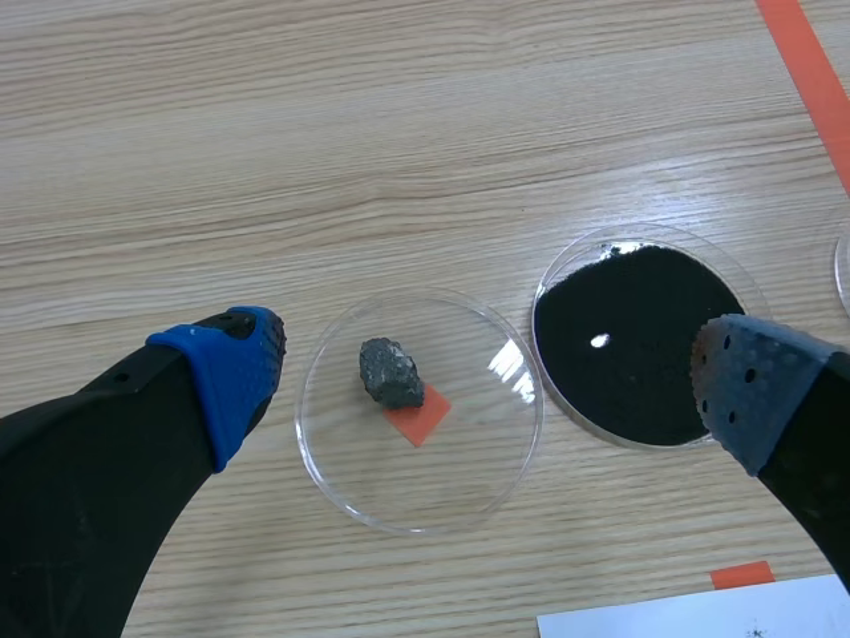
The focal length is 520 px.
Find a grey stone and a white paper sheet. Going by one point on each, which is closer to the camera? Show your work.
Grey stone: pixel (393, 384), depth ~ 18.8 cm
White paper sheet: pixel (806, 608), depth ~ 16.7 cm
Compare the depths: 16.7 < 18.8
Answer: white paper sheet
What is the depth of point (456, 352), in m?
0.203
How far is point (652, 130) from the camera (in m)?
0.233
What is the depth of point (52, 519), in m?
0.062
